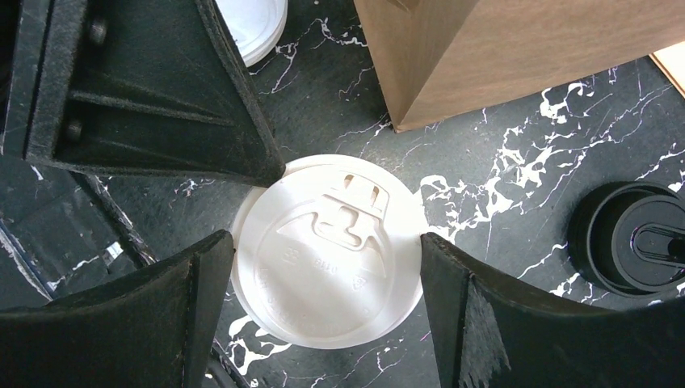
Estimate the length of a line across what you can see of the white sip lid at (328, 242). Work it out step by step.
True size ≈ 8.2 cm
Endpoints: (325, 348), (332, 155)
Apparent size = √((332 - 325)² + (348 - 155)²) = 193 px
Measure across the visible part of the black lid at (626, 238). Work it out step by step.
True size ≈ 8.6 cm
Endpoints: (626, 183), (626, 296)
Apparent size = 296 - 183 = 113 px
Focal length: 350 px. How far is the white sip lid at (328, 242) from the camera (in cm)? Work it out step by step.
Distance from the camera = focal length · true size / apparent size = 350 · 8.2 / 193 = 14.9 cm
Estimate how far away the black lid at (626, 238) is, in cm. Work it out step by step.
Distance from the camera = focal length · true size / apparent size = 350 · 8.6 / 113 = 26.6 cm
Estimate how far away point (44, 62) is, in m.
0.081
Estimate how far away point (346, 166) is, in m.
0.150
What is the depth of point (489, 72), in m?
0.140
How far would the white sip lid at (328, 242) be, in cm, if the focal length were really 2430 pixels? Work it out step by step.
Distance from the camera = focal length · true size / apparent size = 2430 · 8.2 / 193 = 103.2 cm
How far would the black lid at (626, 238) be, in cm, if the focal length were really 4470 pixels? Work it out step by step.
Distance from the camera = focal length · true size / apparent size = 4470 · 8.6 / 113 = 340.2 cm
